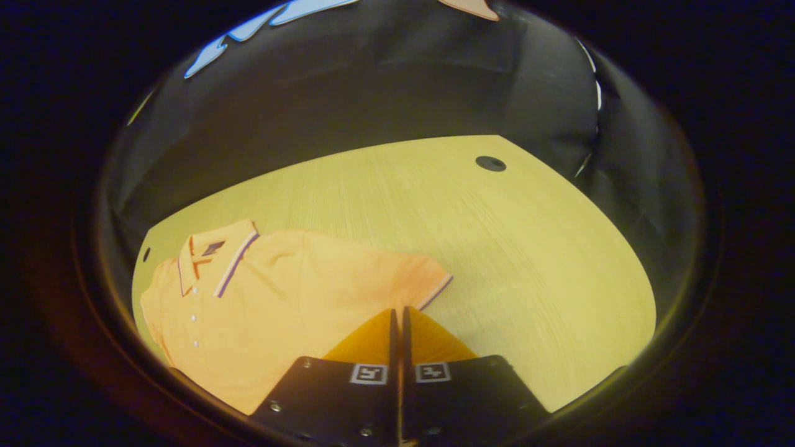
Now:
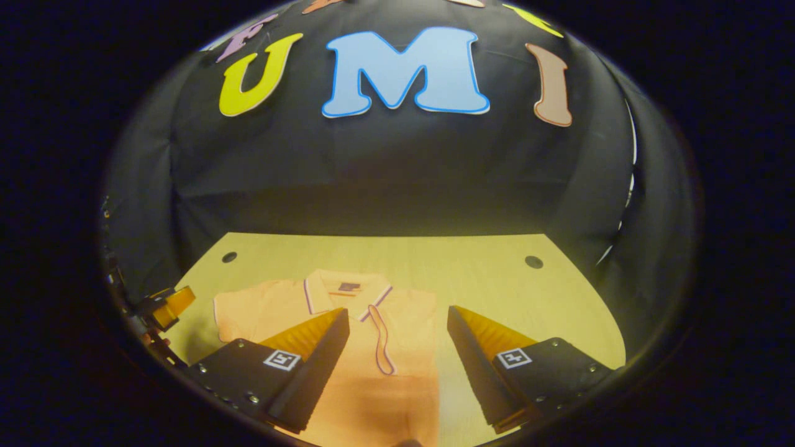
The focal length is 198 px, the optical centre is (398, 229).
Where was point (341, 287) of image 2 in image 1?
[207, 251]
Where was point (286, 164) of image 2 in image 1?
[164, 135]
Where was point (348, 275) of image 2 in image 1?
[216, 233]
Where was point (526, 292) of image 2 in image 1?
[483, 210]
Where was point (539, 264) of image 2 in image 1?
[499, 166]
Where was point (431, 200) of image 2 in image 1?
[306, 105]
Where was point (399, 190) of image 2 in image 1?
[261, 108]
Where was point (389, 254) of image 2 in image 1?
[264, 192]
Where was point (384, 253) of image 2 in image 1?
[259, 192]
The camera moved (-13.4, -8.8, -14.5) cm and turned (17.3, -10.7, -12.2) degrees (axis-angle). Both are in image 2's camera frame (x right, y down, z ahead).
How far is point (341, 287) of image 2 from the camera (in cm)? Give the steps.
Same point in image 1: (207, 251)
Lens distortion: too large to triangulate
Depth by eye ≈ 36.0 cm
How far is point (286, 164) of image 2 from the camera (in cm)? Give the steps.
Same point in image 1: (164, 135)
Lens distortion: too large to triangulate
Depth by eye ≈ 40.5 cm
